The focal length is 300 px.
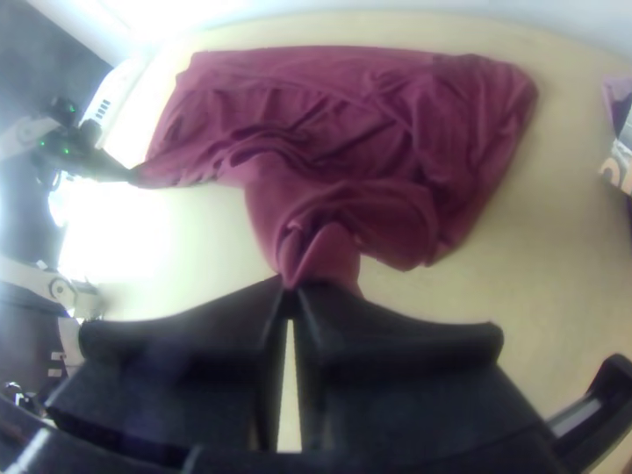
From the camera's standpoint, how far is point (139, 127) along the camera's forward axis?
570 mm

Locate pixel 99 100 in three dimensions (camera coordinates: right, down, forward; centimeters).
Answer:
(-83.2, -50.5, 85.0)

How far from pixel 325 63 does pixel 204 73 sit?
0.283m

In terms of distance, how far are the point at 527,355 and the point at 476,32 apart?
425 millimetres

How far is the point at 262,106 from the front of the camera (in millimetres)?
423

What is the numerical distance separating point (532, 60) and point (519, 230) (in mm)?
248

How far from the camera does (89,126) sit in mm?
396

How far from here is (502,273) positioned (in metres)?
0.264

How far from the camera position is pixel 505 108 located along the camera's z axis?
273 mm

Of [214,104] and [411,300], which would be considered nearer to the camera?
[411,300]

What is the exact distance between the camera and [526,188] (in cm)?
26.8

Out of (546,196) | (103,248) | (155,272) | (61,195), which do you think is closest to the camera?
(546,196)

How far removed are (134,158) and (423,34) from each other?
59.9 centimetres

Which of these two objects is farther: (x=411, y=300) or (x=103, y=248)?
(x=103, y=248)

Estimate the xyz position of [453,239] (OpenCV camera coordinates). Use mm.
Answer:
(140, 5, 286)

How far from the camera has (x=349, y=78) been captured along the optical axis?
0.368 meters

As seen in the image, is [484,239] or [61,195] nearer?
[484,239]

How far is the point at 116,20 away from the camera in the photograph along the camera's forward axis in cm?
76.1

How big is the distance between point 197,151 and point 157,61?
476 mm

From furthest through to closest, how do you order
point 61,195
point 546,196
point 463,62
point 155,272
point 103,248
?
point 61,195 → point 103,248 → point 155,272 → point 463,62 → point 546,196

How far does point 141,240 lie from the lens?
467mm

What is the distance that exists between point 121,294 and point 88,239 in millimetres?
217

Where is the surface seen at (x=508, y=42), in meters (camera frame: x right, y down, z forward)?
(0.288, -0.265, 0.299)
